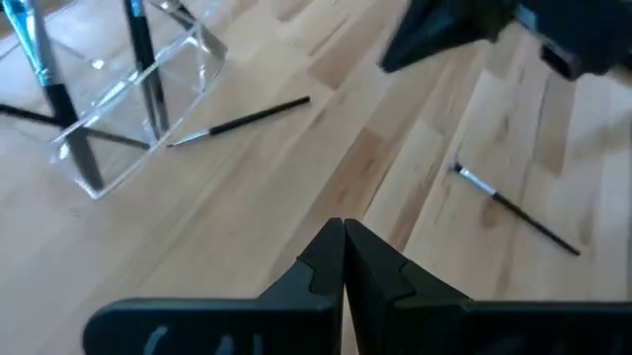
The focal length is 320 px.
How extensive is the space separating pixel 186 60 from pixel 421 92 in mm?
251

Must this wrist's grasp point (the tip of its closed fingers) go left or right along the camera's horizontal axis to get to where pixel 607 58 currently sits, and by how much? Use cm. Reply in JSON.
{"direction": "right", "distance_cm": 15.2}

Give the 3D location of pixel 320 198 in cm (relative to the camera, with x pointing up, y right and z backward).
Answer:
(-1.6, 0.2, -27.7)

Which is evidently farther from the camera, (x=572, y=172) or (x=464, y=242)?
(x=572, y=172)

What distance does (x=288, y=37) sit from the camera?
349 mm

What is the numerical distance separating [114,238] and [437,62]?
38.6cm

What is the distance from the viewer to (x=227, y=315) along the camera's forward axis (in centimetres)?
3.4

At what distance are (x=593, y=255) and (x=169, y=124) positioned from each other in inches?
17.00

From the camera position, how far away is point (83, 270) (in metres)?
0.211

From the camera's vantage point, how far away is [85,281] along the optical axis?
0.686ft

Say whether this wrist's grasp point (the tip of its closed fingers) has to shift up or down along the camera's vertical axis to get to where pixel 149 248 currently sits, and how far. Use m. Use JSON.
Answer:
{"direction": "down", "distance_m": 0.030}

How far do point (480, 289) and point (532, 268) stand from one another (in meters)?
0.066

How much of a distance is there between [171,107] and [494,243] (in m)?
0.321

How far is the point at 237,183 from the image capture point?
264mm

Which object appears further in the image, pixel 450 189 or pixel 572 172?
pixel 572 172

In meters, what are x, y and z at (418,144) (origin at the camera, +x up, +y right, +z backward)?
(0.037, 0.103, -0.330)

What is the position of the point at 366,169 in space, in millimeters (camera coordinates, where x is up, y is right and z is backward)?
(11, 46, -302)

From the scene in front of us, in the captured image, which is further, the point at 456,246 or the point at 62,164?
the point at 456,246

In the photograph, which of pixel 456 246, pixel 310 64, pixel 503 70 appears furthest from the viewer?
pixel 503 70

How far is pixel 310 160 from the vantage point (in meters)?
0.290

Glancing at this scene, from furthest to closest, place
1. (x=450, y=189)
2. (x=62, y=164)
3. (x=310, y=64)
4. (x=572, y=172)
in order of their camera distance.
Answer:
(x=572, y=172), (x=310, y=64), (x=450, y=189), (x=62, y=164)

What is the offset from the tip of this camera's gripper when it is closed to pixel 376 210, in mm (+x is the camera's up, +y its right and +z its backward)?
(-8, 42, -176)

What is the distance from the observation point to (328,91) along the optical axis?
0.331 m

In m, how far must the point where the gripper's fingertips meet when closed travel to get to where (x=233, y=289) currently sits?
0.151

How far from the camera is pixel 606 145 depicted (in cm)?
40.9

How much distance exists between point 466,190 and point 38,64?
350mm

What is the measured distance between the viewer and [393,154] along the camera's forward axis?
0.317 metres
